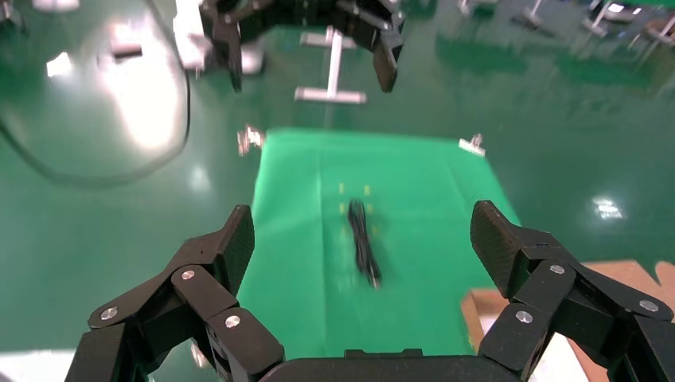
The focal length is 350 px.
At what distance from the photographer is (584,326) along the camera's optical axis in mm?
95

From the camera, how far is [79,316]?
521 millimetres

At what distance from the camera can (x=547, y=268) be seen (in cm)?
10.0

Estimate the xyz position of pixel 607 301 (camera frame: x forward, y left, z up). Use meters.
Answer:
(0.091, -0.071, -0.028)

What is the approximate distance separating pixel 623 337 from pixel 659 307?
1.2 centimetres

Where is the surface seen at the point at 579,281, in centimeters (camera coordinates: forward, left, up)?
(10.0, -7.0, -2.5)

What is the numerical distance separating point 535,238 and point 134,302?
12.4cm

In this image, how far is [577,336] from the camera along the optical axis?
0.10 metres

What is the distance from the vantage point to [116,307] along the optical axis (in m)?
0.09

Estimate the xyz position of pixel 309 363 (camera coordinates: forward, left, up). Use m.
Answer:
(0.068, 0.006, -0.033)

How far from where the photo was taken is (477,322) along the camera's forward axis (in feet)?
1.85

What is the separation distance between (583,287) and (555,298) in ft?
0.06

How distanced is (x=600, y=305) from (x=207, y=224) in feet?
2.18

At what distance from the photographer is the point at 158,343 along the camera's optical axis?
9.4cm

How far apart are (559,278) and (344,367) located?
0.07 metres

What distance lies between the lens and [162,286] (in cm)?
9.8

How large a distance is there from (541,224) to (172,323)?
857 millimetres

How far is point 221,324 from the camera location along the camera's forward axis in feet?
0.27
